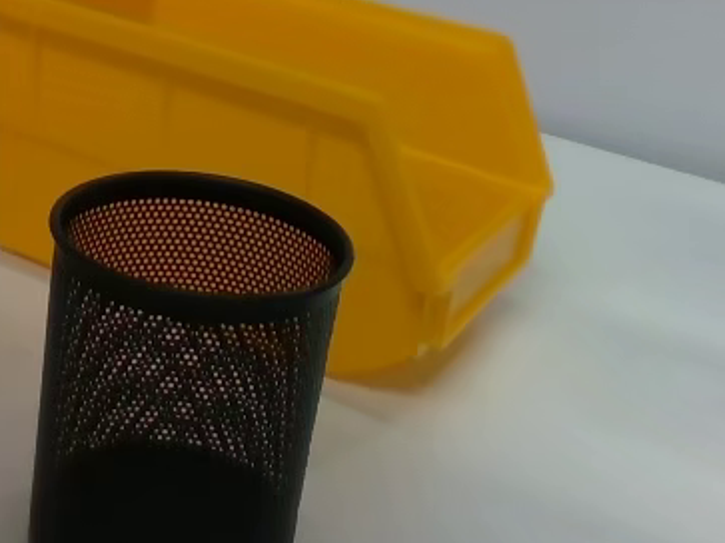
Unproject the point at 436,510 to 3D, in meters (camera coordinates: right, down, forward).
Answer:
(0.024, 0.078, 0.405)

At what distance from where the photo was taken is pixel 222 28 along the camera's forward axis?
0.57 meters

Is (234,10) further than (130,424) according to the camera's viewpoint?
Yes

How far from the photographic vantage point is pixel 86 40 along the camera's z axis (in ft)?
1.48

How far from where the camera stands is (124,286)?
294 millimetres

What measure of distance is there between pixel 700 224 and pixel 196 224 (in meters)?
0.42

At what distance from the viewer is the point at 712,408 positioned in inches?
19.93

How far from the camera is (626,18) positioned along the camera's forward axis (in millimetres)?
798

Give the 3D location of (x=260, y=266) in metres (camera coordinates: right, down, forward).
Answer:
(-0.031, -0.001, 0.364)

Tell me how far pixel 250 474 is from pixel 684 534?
170mm

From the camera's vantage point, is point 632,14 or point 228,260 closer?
point 228,260

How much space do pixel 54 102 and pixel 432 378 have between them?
185 millimetres

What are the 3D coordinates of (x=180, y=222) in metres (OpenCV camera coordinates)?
(-0.055, -0.015, 0.363)

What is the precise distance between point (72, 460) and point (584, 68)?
576 millimetres

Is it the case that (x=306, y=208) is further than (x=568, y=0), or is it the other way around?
(x=568, y=0)

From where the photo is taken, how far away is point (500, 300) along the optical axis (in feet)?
1.85

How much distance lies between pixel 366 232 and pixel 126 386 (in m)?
0.14

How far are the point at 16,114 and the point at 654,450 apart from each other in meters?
0.28

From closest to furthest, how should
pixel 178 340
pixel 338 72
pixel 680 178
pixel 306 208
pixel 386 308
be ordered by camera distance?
pixel 178 340 < pixel 306 208 < pixel 386 308 < pixel 338 72 < pixel 680 178

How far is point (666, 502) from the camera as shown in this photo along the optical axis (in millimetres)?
436

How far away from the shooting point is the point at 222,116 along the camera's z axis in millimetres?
438

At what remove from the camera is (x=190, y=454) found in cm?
31.6

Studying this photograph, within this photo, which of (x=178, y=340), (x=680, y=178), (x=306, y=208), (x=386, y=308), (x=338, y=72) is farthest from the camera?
(x=680, y=178)
